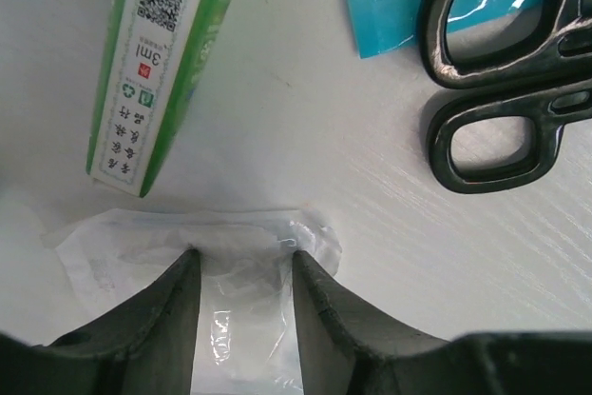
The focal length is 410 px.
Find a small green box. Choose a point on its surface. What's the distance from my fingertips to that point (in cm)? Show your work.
Where the fingertips would meet: pixel (246, 258), depth ~ 14.9 cm
Small green box: pixel (166, 19), depth ~ 7.6 cm
Forward = object depth - fingertip depth = 7.6 - 14.9 = -7.3 cm
Right of the fingertips ~ -1.4 cm
Down from the fingertips ~ -5.3 cm
Total distance = sqrt(forward**2 + right**2 + down**2) = sqrt((-7.3)**2 + (-1.4)**2 + (-5.3)**2) = 9.1 cm
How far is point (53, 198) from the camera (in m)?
0.155
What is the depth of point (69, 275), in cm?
18.0
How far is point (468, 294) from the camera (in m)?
0.149
